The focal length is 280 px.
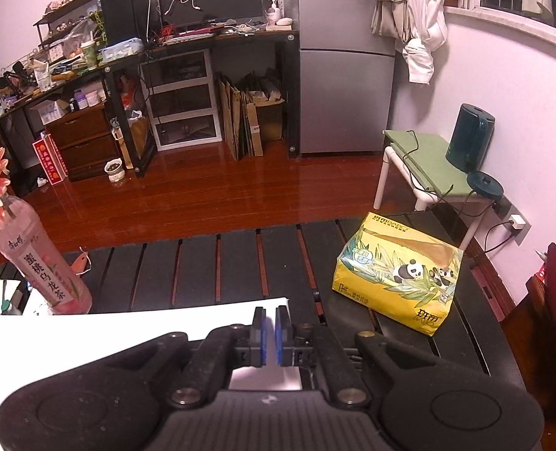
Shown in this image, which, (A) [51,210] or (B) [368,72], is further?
(A) [51,210]

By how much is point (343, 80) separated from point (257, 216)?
81.1cm

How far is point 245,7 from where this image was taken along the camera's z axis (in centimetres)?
128.6

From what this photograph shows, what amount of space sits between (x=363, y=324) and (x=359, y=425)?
0.889 ft

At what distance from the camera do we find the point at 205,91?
5.113 ft

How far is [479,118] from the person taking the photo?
0.689 meters

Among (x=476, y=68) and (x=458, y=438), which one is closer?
(x=458, y=438)

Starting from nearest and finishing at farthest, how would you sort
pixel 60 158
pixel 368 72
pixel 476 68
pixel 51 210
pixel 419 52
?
pixel 476 68 → pixel 419 52 → pixel 368 72 → pixel 51 210 → pixel 60 158

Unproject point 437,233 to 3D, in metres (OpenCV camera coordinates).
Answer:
(0.251, 0.008, 0.392)

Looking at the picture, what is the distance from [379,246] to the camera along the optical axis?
0.292 metres

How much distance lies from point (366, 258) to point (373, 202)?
42.82 inches

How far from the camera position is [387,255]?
0.284 m

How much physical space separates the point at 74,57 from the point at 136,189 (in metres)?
0.973

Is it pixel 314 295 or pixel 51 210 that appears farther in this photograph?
pixel 51 210

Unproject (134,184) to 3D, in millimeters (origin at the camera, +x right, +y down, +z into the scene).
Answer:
(-844, -256, 1496)

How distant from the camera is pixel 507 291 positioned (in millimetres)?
757

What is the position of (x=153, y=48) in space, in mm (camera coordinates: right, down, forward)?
(-584, -870, 1057)

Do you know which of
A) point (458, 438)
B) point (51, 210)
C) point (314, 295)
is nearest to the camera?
point (458, 438)

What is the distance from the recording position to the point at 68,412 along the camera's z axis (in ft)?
0.119

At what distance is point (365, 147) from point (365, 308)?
1.418 m

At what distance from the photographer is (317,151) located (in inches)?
60.66

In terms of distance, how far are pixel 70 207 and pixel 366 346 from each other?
183.7 centimetres

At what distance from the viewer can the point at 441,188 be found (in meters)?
0.763
